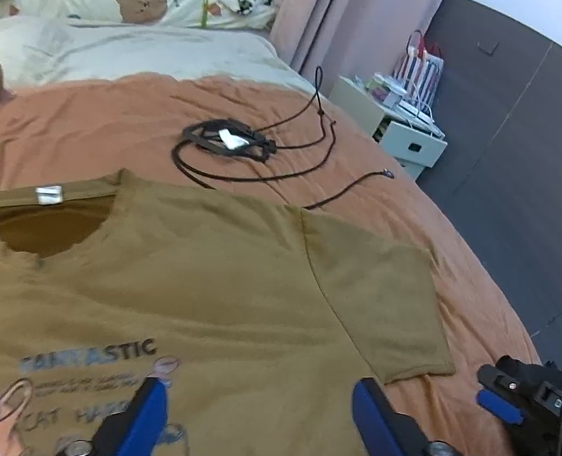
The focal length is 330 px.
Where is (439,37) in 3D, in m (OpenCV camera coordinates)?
(0.774, -0.973, 1.313)

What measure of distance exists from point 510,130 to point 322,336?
52.66 inches

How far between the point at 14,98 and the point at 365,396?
0.648 metres

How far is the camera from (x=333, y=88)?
135.8 cm

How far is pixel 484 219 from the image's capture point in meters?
1.217

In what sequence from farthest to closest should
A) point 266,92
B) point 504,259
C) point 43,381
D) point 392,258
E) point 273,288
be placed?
point 504,259 → point 266,92 → point 392,258 → point 273,288 → point 43,381

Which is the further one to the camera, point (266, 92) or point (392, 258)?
point (266, 92)

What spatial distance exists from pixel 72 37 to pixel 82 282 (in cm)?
87.9

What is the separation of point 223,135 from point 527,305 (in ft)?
4.106

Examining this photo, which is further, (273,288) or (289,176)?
(289,176)

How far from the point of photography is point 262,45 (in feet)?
3.351

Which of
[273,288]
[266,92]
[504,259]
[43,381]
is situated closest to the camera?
[43,381]

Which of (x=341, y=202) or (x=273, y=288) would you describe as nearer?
(x=273, y=288)

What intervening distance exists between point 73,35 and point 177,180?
31.83 inches

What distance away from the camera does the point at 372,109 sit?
3.962 ft

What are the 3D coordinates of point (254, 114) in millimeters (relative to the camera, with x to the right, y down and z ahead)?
(-42, -199, 559)

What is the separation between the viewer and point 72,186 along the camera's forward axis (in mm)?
297

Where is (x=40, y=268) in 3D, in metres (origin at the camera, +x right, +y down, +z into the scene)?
(-0.210, 0.026, 0.235)

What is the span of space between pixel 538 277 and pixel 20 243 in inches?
57.41

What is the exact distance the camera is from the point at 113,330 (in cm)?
22.7

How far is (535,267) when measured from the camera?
101.4 centimetres

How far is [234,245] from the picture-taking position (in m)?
0.327

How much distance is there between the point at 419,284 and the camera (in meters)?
0.383
